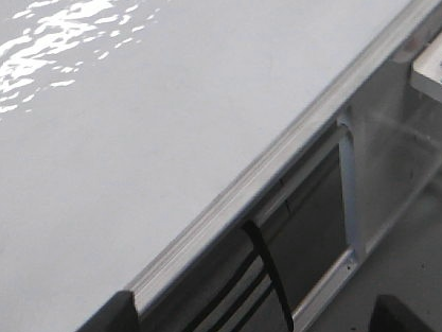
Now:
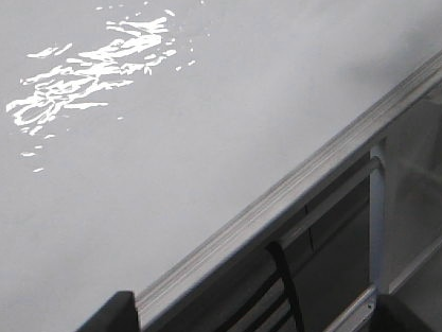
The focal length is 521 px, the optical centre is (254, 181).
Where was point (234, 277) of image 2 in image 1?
[212, 261]
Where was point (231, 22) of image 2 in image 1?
[180, 5]
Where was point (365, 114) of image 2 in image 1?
[328, 86]
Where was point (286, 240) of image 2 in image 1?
[261, 217]
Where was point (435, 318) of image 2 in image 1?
[412, 267]
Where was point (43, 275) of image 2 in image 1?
[12, 291]
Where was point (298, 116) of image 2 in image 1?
[260, 96]
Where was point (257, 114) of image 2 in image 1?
[217, 98]
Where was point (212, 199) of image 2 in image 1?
[180, 192]
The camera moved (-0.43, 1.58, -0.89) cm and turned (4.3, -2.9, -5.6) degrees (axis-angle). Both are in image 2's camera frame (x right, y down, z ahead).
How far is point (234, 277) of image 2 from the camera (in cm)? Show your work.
Match in image 1: (212, 261)
Lens distortion: small
Corrected for the turn = (212, 261) rotated by (-4.3, 2.9, 5.6) degrees = (228, 298)
Parallax in y = 298 - 277 = 21 px
Pixels from centre = 298 - 181 = 117 px
Depth = (focal length * move down - pixels from centre * move ahead) / parallax = (521 * 1.58 - 117 * (-0.89)) / 21 = (823.18 - (-104.13)) / 21 = 927.31 / 21 = 44.2 cm
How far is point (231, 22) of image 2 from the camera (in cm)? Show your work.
Match in image 1: (180, 5)
Lens distortion: small
Corrected for the turn = (180, 5) rotated by (-4.3, 2.9, 5.6) degrees = (223, 43)
Parallax in y = 43 - 22 = 21 px
Pixels from centre = 43 - 181 = -138 px
Depth = (focal length * move down - pixels from centre * move ahead) / parallax = (521 * 1.58 - (-138) * (-0.89)) / 21 = (823.18 - 122.82) / 21 = 700.36 / 21 = 33.4 cm
